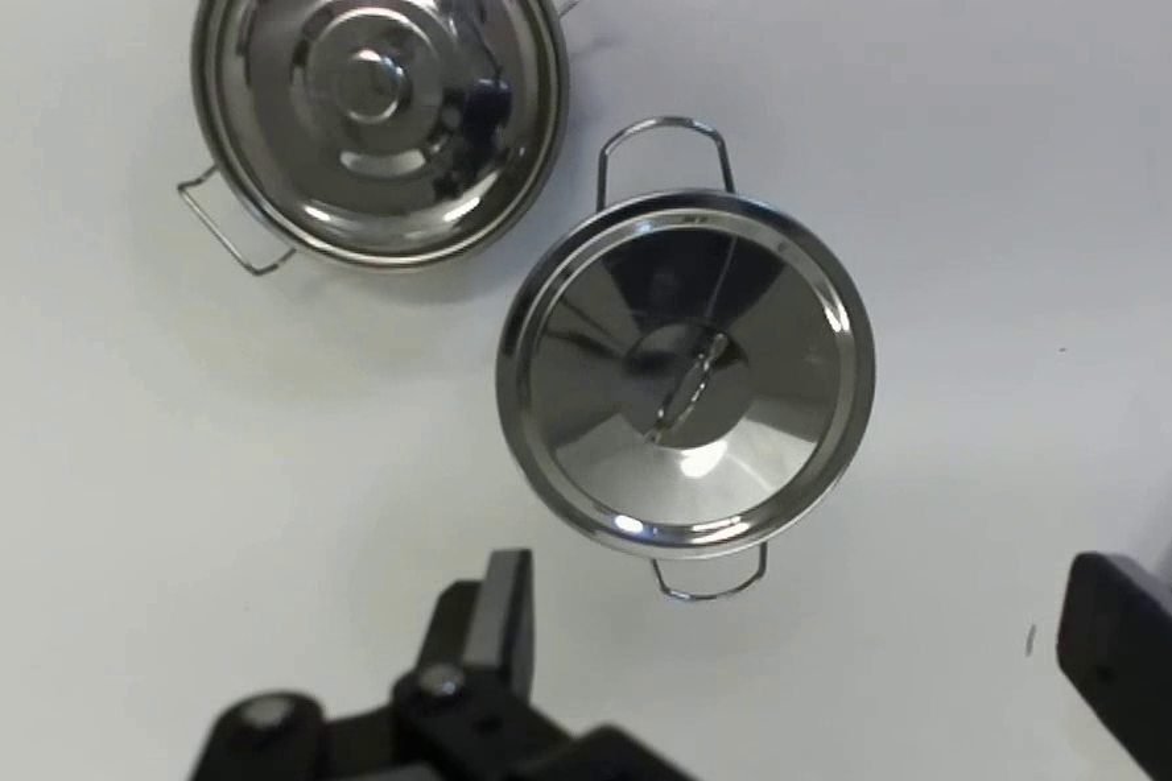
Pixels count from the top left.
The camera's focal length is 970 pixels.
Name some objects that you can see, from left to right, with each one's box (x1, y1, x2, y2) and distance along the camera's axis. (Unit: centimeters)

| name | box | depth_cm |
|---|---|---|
| stainless steel pot | [178, 0, 569, 276] | 26.2 |
| stainless steel pot | [496, 117, 875, 600] | 25.1 |

